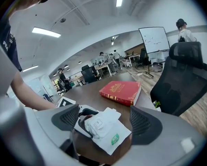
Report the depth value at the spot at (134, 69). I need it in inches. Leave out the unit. 114.8
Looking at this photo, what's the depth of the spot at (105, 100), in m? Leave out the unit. 0.377
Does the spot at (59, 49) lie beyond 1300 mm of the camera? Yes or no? yes
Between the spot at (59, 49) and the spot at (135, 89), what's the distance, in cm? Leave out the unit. 466.4
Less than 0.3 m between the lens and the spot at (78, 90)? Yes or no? no
